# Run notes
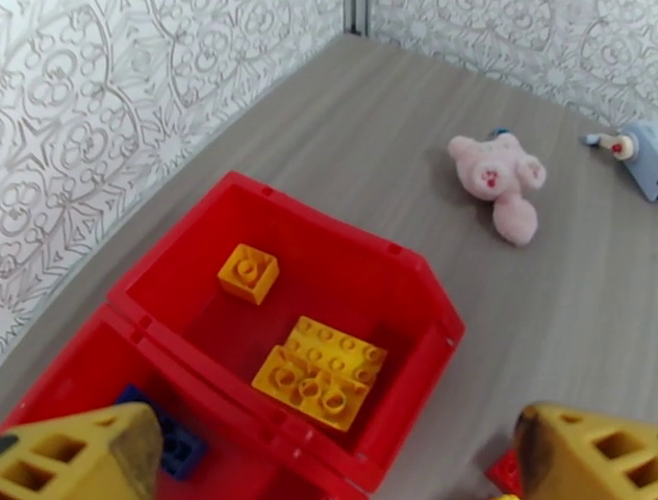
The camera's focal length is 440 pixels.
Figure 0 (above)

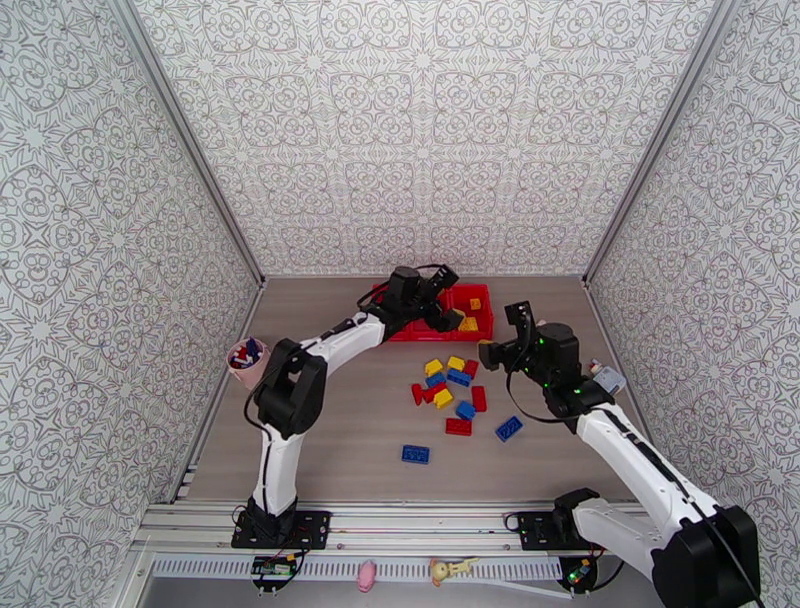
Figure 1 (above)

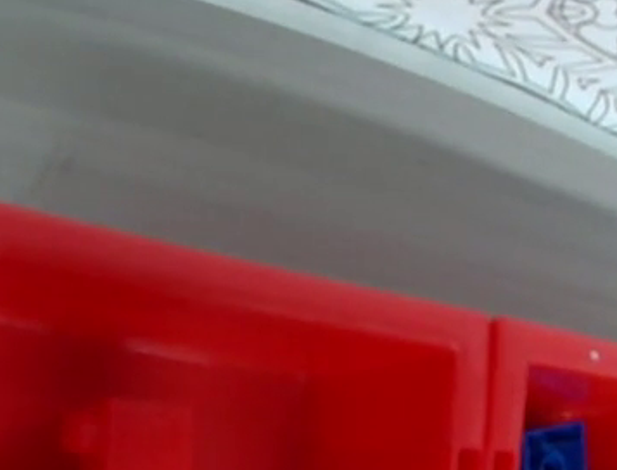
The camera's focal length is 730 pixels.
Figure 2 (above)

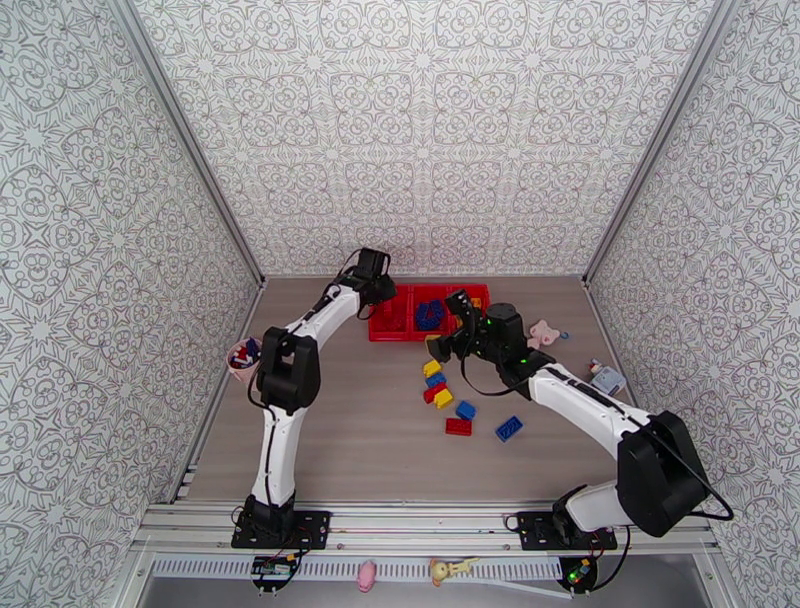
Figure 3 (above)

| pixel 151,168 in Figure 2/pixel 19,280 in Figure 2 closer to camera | Pixel 19,280 in Figure 2 |
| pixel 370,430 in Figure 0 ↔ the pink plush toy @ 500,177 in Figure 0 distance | 22 cm |
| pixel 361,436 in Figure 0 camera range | 21 cm |
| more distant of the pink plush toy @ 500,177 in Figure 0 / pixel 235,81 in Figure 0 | Pixel 235,81 in Figure 0 |
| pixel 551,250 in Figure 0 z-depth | 33 cm |
